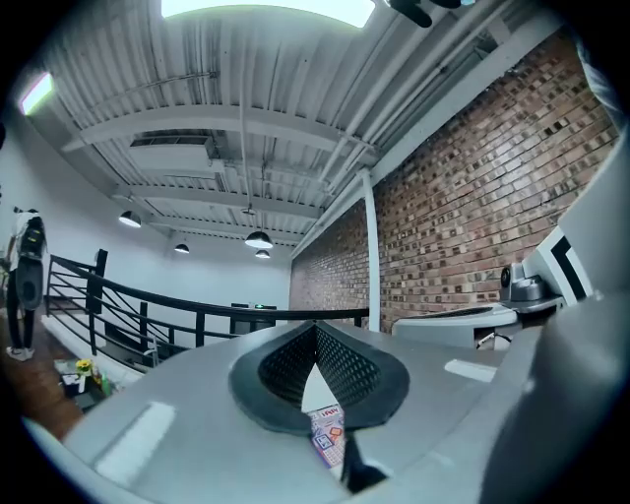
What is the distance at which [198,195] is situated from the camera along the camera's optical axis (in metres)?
2.60

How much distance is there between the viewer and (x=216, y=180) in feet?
7.94

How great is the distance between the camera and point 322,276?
118.27 inches

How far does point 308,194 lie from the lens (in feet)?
9.71

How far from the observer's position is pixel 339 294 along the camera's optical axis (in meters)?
2.21

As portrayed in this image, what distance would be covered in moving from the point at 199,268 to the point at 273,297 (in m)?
2.96

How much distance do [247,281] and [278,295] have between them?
125.2cm

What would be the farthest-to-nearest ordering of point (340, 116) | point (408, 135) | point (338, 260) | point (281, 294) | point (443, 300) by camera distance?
1. point (281, 294)
2. point (338, 260)
3. point (340, 116)
4. point (408, 135)
5. point (443, 300)

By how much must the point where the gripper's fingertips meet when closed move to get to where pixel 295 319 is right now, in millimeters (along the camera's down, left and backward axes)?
(539, 165, -1083)

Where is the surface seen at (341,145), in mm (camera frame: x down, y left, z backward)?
(-1102, -281, -1363)

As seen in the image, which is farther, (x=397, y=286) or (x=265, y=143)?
(x=265, y=143)

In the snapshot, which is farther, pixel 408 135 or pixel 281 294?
pixel 281 294

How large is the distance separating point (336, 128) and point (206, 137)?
166.9 centimetres

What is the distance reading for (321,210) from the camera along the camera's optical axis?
3.45 meters

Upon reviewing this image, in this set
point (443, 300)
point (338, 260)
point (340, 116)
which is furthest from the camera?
point (338, 260)

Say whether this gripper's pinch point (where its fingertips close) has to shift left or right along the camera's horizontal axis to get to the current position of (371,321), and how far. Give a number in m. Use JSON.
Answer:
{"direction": "right", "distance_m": 0.503}

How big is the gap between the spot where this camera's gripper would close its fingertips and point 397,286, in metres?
1.34

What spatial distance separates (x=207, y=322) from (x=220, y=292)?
5.022 ft

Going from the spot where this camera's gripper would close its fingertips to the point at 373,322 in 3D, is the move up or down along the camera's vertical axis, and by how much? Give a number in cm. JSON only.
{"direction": "down", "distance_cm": 59.0}

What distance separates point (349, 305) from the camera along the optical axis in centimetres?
187.6

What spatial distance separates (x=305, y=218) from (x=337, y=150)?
195.8 centimetres

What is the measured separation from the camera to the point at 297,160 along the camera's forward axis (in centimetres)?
210.5

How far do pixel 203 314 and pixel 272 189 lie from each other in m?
2.56

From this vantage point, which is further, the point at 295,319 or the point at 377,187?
the point at 377,187

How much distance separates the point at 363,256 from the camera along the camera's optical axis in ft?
5.76

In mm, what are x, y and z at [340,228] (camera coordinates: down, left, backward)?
(-358, -437, -2484)

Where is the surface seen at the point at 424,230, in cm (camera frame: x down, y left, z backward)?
(-15.0, -86.2, -100.3)
